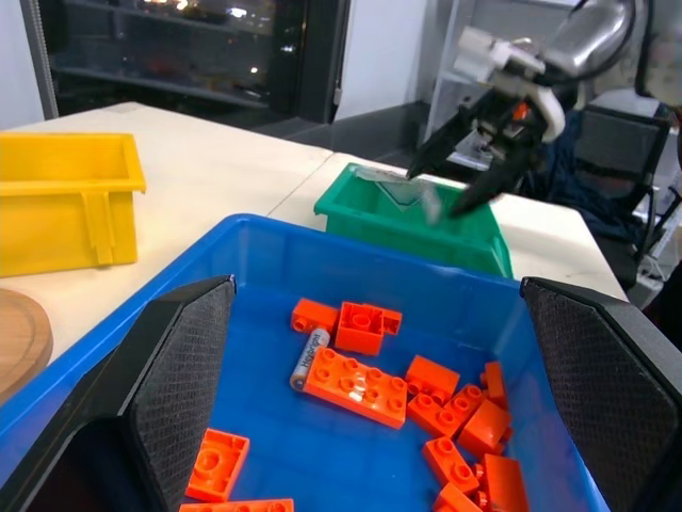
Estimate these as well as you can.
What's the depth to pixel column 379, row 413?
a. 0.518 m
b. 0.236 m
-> b. 0.236 m
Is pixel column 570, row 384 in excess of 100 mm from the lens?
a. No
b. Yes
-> a. No
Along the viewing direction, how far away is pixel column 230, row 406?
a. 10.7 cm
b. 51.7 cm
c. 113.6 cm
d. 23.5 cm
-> d. 23.5 cm
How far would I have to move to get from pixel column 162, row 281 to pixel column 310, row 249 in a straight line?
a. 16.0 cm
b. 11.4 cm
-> b. 11.4 cm
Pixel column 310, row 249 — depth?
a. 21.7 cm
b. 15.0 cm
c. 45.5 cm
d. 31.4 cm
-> d. 31.4 cm
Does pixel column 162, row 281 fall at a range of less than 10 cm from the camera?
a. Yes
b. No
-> b. No
